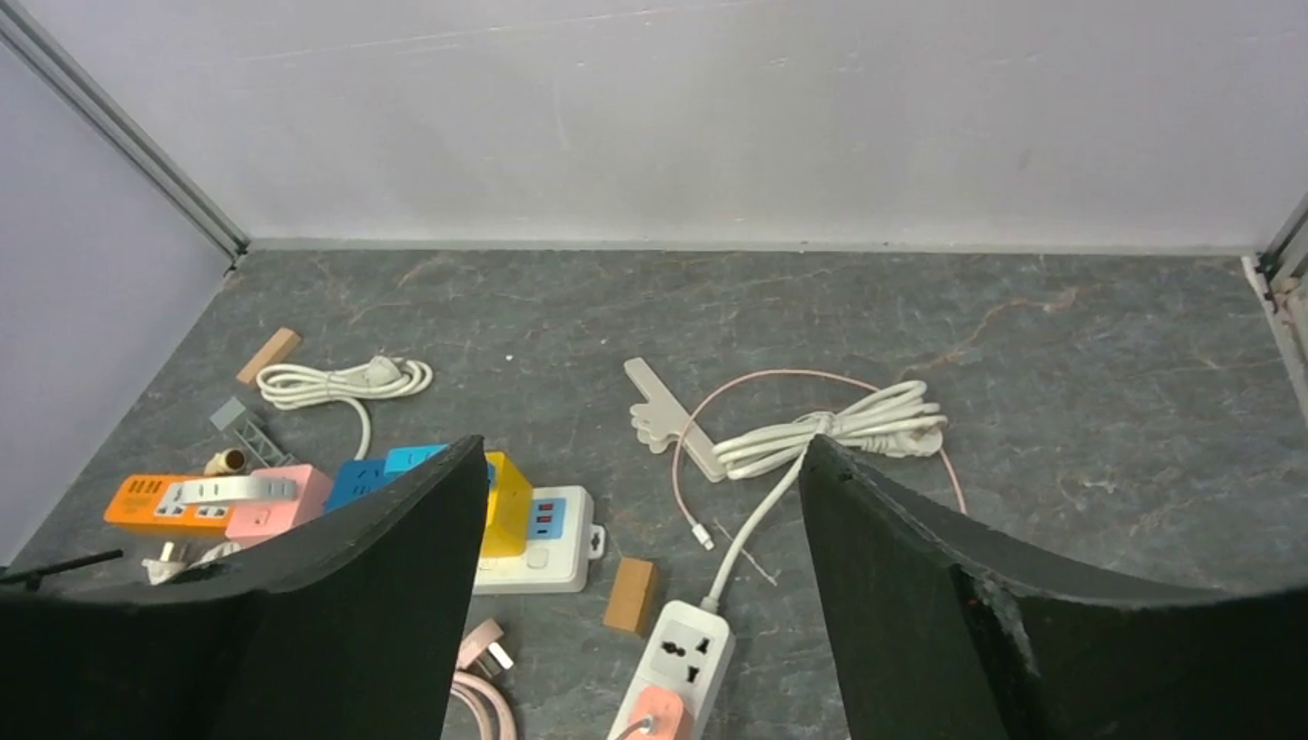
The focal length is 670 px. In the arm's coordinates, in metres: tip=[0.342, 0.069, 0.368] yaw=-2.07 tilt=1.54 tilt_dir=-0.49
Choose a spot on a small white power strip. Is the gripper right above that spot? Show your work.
Small white power strip: pixel (688, 645)
Where the gripper would land: (778, 726)
Offset right in the image ≈ -0.051 m
Offset up in the image ≈ 0.046 m
Image right, in the arm's axes = (cos(yaw), sin(yaw)) = (cos(-2.07), sin(-2.07)) = (-0.479, -0.878)
Image up, in the arm's axes = (-sin(yaw), cos(yaw)) = (0.878, -0.479)
Move = offset right · image right + offset up · image up = -0.051 · (-0.479, -0.878) + 0.046 · (0.878, -0.479) = (0.065, 0.023) m
Goal = tip + move = (0.342, 0.069) + (0.065, 0.023) = (0.407, 0.092) m
Distance to move = √(0.065² + 0.023²) = 0.069 m
Lined up (within 0.02 m)? 0.069 ≥ 0.02, so no
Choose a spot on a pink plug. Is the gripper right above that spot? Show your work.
Pink plug: pixel (656, 713)
Where the gripper would land: (778, 726)
Offset right in the image ≈ -0.063 m
Offset up in the image ≈ -0.003 m
Image right, in the arm's axes = (cos(yaw), sin(yaw)) = (cos(-2.07), sin(-2.07)) = (-0.479, -0.878)
Image up, in the arm's axes = (-sin(yaw), cos(yaw)) = (0.878, -0.479)
Move = offset right · image right + offset up · image up = -0.063 · (-0.479, -0.878) + (-0.003) · (0.878, -0.479) = (0.028, 0.057) m
Goal = tip + move = (0.342, 0.069) + (0.028, 0.057) = (0.370, 0.126) m
Distance to move = √(0.028² + 0.057²) = 0.064 m
Lined up (within 0.02 m)? 0.064 ≥ 0.02, so no
